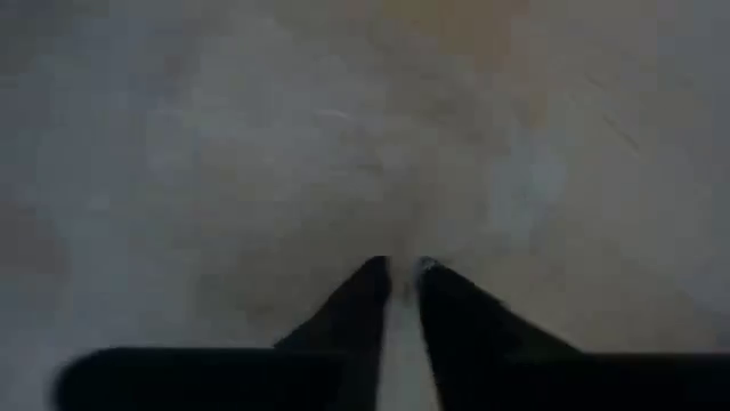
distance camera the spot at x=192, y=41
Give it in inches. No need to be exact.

Somewhere near 5 in.

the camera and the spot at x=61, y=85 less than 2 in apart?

No.

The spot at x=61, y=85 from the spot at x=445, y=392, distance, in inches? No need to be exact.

It comes to 6 in.

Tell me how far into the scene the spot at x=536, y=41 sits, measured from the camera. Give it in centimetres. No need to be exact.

It's about 12 cm away.

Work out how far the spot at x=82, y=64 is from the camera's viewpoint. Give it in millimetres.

The spot at x=82, y=64 sits about 125 mm away.

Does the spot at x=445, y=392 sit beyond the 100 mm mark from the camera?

No.

